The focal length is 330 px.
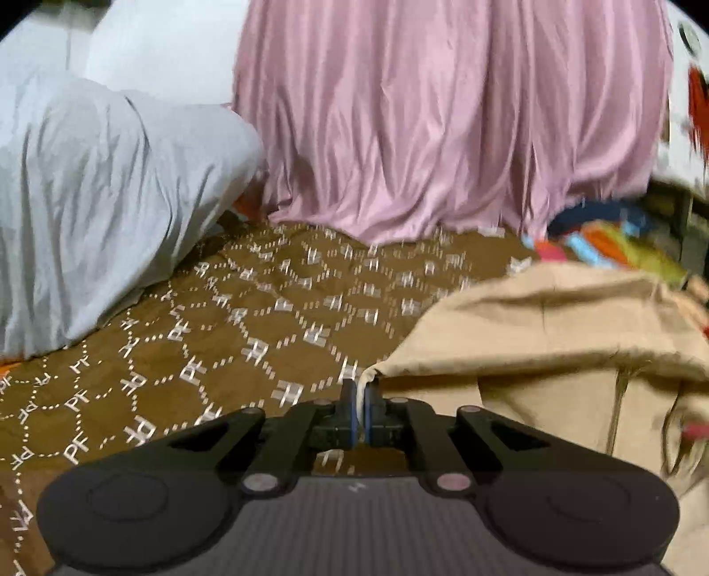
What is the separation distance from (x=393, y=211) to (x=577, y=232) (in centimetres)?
59.0

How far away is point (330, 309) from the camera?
43.3 centimetres

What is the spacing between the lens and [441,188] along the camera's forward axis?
815 mm

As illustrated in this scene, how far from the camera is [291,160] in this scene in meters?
0.953

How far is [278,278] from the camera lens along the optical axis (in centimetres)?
51.6

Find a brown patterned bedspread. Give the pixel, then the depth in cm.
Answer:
(248, 337), 36.4 cm

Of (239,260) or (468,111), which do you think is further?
(468,111)

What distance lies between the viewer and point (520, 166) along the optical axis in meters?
0.965

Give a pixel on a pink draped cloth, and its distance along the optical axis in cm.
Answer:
(443, 120), 74.7 cm

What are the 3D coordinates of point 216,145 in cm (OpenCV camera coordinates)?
(-28.3, -32.5, 56.0)

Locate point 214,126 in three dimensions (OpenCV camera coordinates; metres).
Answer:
(-0.317, -0.401, 0.602)

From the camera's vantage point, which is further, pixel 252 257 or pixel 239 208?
pixel 239 208

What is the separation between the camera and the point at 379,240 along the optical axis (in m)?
0.683

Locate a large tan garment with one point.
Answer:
(554,337)

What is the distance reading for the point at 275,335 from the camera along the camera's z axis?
0.372m

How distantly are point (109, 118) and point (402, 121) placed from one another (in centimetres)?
66.7

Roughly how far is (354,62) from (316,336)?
2.752ft

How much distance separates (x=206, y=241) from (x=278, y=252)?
0.628ft

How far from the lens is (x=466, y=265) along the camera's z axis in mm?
600

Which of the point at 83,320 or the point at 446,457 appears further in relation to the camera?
the point at 83,320
